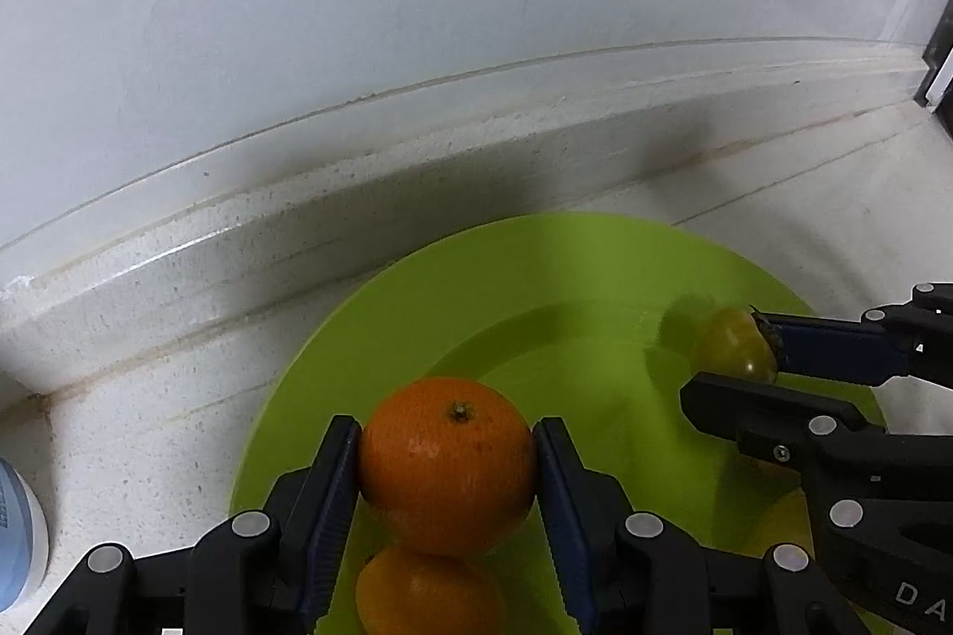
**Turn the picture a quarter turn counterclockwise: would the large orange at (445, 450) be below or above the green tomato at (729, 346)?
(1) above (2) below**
(2) below

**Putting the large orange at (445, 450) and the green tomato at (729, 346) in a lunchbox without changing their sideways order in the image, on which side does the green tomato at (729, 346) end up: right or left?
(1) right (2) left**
(1) right

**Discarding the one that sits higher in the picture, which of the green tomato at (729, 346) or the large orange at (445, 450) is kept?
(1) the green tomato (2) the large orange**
(2) the large orange

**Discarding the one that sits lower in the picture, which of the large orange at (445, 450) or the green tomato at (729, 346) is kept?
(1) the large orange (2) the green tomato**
(2) the green tomato

